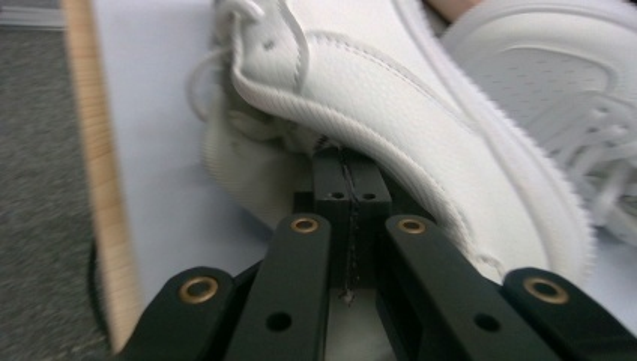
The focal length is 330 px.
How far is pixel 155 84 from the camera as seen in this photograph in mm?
183

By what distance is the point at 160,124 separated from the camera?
0.171 meters

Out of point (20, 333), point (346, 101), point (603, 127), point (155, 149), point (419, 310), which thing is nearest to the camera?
point (419, 310)

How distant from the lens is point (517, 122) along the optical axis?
22.1 centimetres

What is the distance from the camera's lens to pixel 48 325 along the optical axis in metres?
0.620

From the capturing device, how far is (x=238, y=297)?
0.209ft

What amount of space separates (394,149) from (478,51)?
15.7 centimetres

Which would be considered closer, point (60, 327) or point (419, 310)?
point (419, 310)

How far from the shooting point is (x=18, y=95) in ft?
2.732

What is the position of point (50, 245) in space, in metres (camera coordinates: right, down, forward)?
(-0.567, 0.141, 0.685)

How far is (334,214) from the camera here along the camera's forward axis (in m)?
0.083

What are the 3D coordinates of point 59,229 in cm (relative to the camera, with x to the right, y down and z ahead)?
(-56.5, 10.9, 70.7)

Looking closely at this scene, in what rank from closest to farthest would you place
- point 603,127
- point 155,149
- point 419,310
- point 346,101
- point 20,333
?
point 419,310 → point 346,101 → point 155,149 → point 603,127 → point 20,333

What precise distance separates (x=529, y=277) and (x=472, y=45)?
0.190m

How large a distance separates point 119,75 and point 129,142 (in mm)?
47

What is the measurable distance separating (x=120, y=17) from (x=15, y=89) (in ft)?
3.037

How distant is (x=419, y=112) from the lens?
0.101 m

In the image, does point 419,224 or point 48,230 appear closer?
point 419,224

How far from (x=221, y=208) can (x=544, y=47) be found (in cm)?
20.9

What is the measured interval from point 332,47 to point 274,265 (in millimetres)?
69

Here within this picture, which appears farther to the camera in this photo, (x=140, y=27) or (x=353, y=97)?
(x=140, y=27)

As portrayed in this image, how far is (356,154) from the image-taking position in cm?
10.7

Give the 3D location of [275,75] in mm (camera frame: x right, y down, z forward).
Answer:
(-12, -31, 97)
